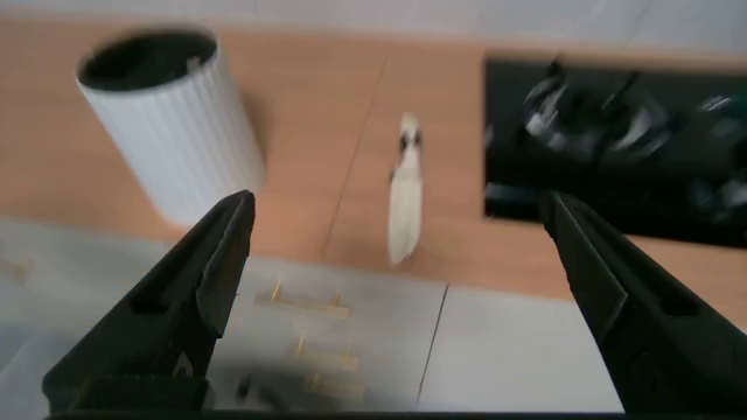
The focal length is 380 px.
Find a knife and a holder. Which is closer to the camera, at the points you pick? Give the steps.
Knife: pixel (404, 200), depth ≈ 49.9 cm
Holder: pixel (175, 117), depth ≈ 37.0 cm
Compare the depths: 37.0 < 49.9
Answer: holder
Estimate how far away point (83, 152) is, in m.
0.611
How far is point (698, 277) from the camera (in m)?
0.427
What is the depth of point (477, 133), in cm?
60.2
